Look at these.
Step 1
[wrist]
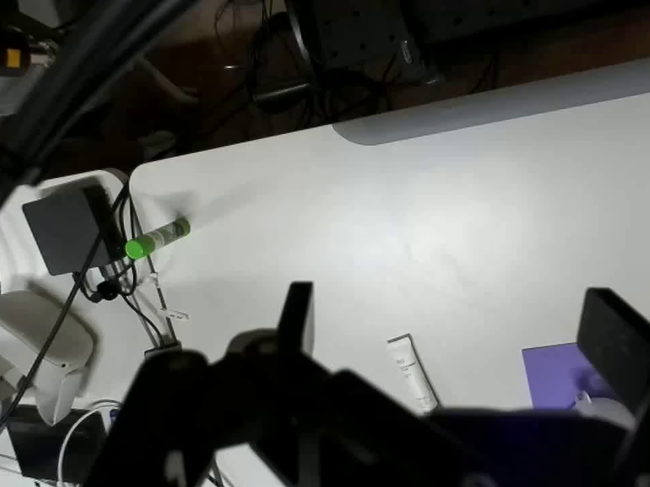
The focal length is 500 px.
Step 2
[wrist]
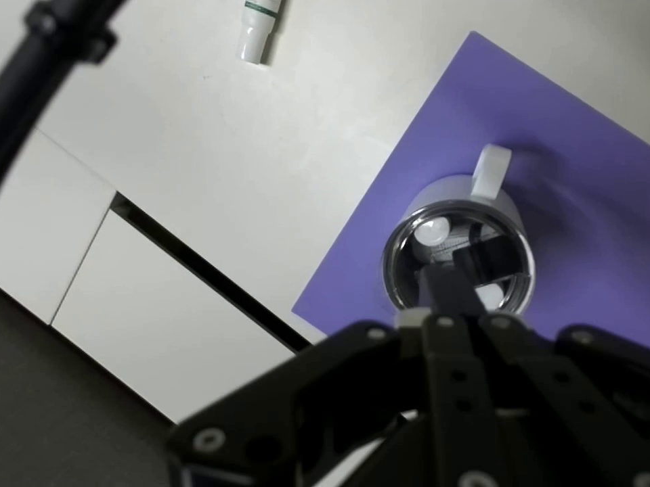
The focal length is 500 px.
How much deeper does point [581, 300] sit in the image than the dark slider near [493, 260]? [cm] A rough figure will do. 8 centimeters
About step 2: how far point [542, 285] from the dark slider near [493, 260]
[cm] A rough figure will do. 11 centimeters
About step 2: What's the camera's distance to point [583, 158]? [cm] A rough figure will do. 33 centimeters
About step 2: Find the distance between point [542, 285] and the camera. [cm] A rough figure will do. 36 centimeters
